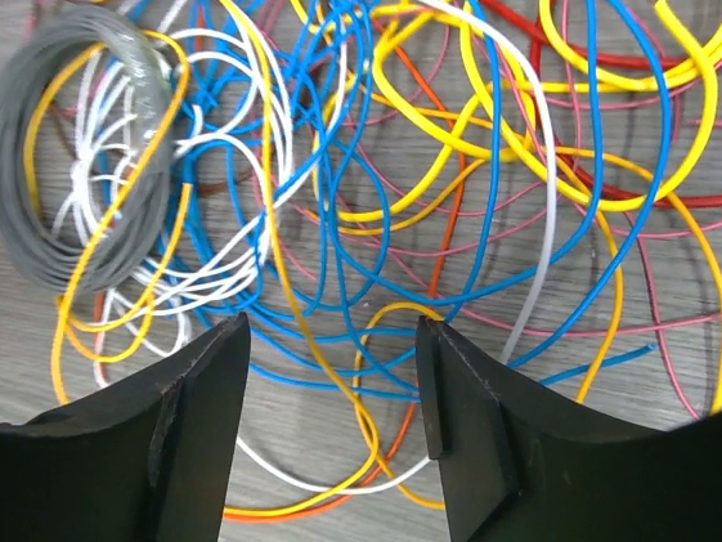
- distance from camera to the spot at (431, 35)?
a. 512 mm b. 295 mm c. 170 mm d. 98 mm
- c. 170 mm
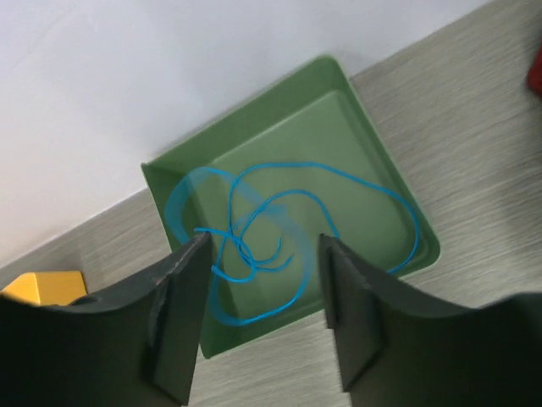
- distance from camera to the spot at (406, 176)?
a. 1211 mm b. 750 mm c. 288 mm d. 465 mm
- c. 288 mm
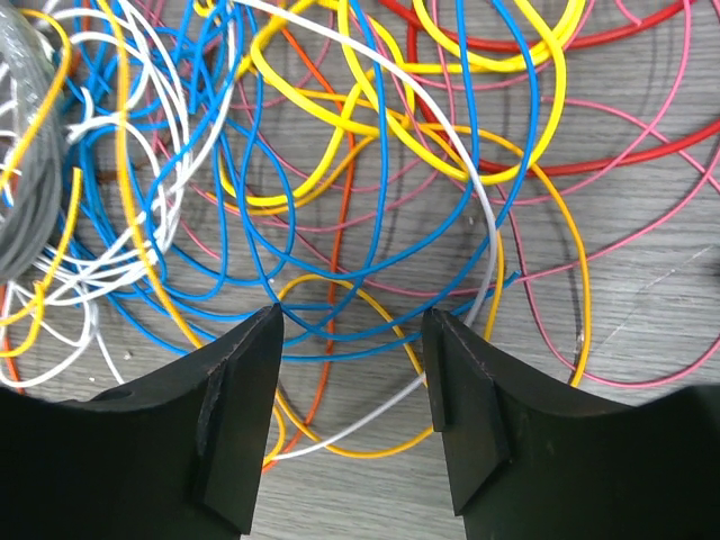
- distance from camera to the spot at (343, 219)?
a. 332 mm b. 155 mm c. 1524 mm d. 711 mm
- b. 155 mm
